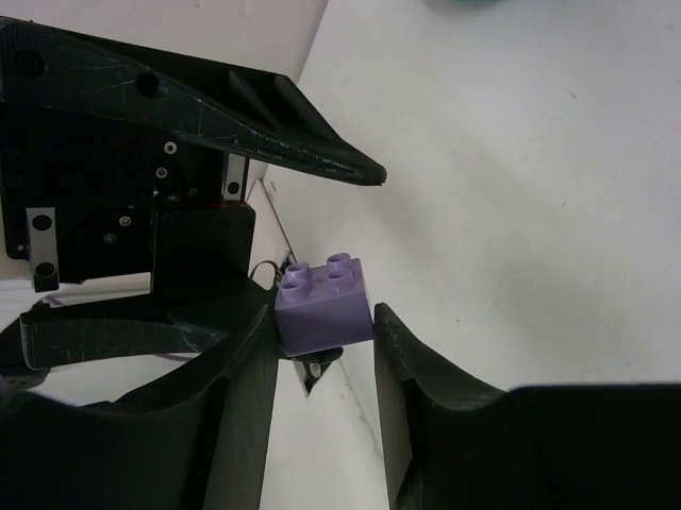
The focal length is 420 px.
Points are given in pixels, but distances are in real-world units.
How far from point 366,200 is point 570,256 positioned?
10.24 inches

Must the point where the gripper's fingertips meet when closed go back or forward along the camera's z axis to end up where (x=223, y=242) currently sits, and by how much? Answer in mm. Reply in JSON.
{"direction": "forward", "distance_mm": 58}

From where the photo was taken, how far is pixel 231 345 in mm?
102

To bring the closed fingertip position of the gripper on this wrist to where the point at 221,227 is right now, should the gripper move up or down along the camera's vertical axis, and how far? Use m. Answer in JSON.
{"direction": "up", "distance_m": 0.034}

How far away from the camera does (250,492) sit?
3.74 inches

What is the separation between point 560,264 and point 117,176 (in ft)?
0.98

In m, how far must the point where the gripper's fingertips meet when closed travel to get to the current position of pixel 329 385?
0.49

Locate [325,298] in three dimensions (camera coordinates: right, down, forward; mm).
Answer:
(-6, 13, 139)

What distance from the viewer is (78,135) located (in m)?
0.15

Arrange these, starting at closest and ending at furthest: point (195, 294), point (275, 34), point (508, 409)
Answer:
point (508, 409) < point (195, 294) < point (275, 34)

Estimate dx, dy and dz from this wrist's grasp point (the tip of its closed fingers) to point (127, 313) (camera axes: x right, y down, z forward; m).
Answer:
(-0.082, 0.003, 0.020)

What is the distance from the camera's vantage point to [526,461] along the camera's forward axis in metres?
0.03

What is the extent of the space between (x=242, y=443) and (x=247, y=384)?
0.01m

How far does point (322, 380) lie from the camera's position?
62.9 centimetres

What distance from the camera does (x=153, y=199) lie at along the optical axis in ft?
0.58

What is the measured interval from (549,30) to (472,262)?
7.71 inches

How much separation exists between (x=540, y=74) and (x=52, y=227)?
0.34 m

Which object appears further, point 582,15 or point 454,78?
point 454,78

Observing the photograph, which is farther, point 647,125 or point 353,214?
point 353,214

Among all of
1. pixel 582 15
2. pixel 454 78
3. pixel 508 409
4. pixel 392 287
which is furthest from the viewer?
pixel 392 287

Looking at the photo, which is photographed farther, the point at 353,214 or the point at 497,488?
the point at 353,214

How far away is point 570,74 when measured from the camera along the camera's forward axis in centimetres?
30.6

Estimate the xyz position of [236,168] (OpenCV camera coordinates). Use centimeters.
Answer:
(-5.1, -4.3, 20.1)

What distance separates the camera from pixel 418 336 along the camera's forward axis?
0.45 m

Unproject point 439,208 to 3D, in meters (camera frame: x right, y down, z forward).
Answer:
(0.097, -0.049, 0.420)

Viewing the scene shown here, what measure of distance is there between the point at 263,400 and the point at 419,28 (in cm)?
43.5

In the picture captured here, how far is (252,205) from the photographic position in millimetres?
820
